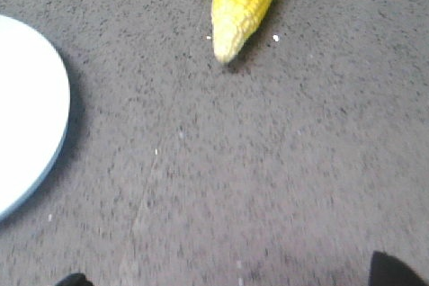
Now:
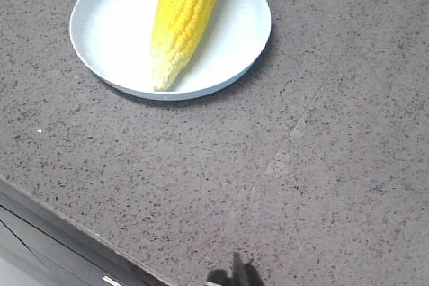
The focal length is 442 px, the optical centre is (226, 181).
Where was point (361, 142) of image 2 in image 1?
[222, 212]
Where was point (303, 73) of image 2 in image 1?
[132, 133]
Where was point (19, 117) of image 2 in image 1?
out of view
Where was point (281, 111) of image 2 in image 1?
[115, 200]
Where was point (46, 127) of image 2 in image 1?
out of view
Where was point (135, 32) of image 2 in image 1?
out of view
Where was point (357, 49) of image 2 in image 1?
[191, 77]
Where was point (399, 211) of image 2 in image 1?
out of view
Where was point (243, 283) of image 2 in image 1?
on the gripper
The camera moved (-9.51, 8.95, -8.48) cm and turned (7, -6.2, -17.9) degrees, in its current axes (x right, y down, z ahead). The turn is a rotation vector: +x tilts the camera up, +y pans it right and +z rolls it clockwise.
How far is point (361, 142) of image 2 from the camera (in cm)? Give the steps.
Match in image 1: (222, 212)
Lens distortion: small
Corrected for the turn = (222, 212) rotated by (-7, 6.2, 17.9) degrees = (252, 271)
Parallax in y = 271 - 142 = 129 px
Pixels from centre = 271 - 181 = 90 px
Depth = (focal length × move down - pixels from centre × move ahead) / parallax = (442 × 8.95 - 90 × (-8.48)) / 129 = (3955.9 - (-763.2)) / 129 = 4719.1 / 129 = 36.6 cm
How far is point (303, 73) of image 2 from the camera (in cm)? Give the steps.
Match in image 1: (132, 133)
Lens distortion: small
Corrected for the turn = (132, 133) rotated by (-7, 6.2, 17.9) degrees = (191, 168)
Parallax in x = 191 - 303 = -112 px
Pixels from centre = 191 - 226 = -35 px
Depth = (focal length × move right - pixels from centre × move ahead) / parallax = (442 × (-9.51) - (-35) × (-8.48)) / (-112) = (-4203.42 - 296.8) / (-112) = -4500.22 / (-112) = 40.2 cm
